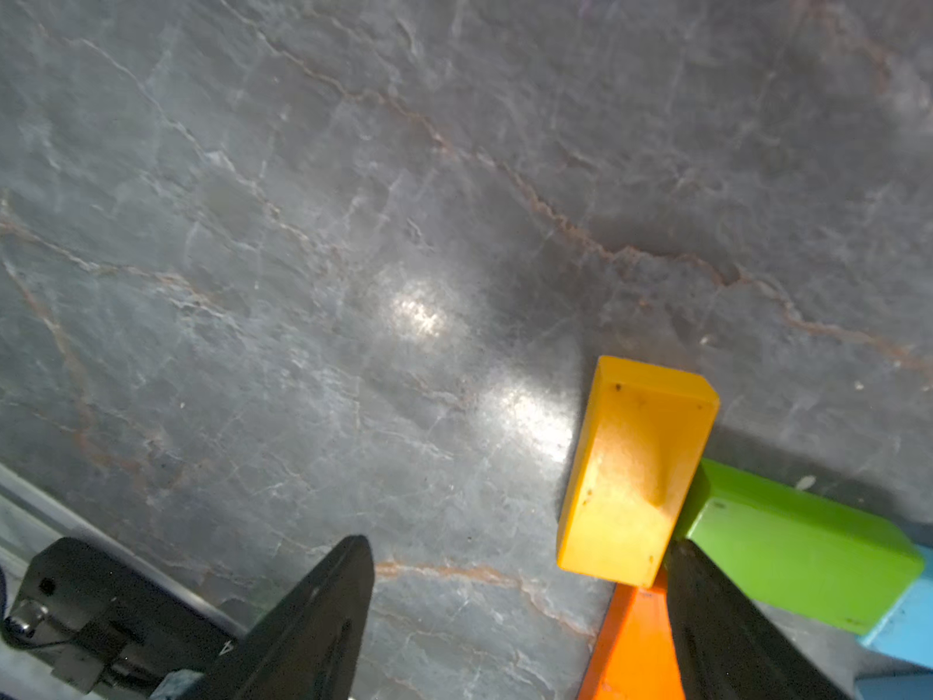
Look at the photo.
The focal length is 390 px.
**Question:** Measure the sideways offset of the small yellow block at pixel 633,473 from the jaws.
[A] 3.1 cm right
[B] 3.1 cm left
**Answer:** A

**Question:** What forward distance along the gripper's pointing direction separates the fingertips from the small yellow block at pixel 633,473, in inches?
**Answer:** 0.6 in

